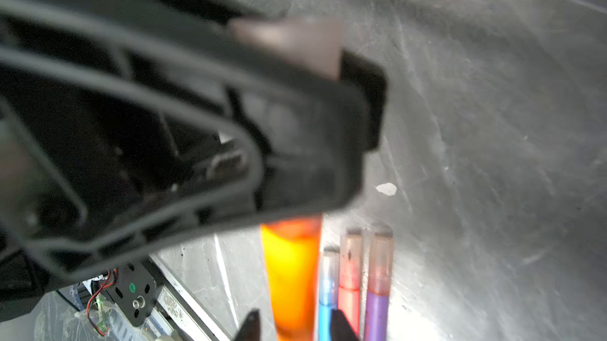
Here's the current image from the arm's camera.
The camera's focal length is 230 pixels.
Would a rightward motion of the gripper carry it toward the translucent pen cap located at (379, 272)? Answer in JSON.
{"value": true}
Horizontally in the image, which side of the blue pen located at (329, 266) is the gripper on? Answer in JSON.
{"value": "left"}
